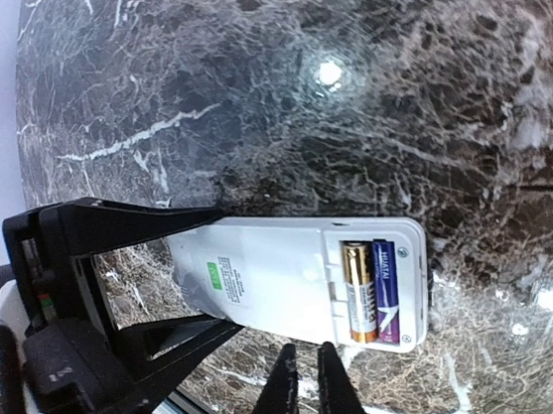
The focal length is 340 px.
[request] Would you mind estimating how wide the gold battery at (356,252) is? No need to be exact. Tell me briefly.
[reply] roughly 10 millimeters
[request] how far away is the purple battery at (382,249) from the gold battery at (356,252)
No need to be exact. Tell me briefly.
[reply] Approximately 10 millimeters.
